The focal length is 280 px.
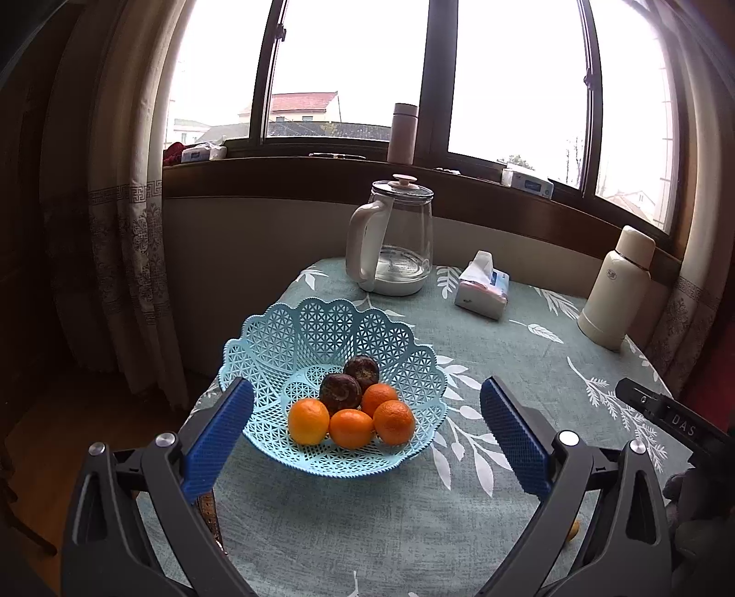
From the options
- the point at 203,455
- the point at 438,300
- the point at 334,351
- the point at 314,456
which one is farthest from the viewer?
the point at 438,300

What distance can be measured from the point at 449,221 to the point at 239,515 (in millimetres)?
697

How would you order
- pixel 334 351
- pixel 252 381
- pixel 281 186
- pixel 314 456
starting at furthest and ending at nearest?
pixel 281 186, pixel 334 351, pixel 252 381, pixel 314 456

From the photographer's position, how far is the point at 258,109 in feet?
2.236

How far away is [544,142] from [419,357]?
835mm

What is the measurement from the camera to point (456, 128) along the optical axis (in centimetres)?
69.4

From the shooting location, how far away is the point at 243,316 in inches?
34.21

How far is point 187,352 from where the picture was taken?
3.273 ft

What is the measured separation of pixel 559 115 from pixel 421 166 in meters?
0.529

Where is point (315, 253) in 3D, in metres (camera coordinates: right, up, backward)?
(-0.133, 0.128, -0.745)

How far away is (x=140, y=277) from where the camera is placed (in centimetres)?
67.5

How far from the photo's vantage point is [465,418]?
0.919ft

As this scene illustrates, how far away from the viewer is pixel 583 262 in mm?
637

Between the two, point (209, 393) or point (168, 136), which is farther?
point (168, 136)

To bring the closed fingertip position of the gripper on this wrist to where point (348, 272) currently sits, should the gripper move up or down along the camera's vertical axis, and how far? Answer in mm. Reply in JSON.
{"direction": "up", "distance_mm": 82}

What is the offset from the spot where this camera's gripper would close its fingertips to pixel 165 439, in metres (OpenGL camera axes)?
(-0.060, -0.007, 0.069)

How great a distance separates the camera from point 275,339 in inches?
12.01

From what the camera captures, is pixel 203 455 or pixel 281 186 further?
pixel 281 186

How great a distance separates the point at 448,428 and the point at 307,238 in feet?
1.980

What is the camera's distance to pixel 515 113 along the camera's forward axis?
635 mm

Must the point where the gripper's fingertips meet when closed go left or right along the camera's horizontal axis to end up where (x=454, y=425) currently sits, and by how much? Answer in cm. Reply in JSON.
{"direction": "right", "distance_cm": 9.6}

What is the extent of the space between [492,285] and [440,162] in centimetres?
45.2

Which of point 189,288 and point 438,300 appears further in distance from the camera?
point 189,288

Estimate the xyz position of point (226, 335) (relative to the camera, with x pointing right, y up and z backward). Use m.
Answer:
(-0.492, -0.123, -0.918)

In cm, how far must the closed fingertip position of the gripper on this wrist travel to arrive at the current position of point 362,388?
16.1

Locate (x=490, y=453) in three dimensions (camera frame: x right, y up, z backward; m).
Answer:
(0.129, -0.156, -0.239)

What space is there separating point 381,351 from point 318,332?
0.262 feet
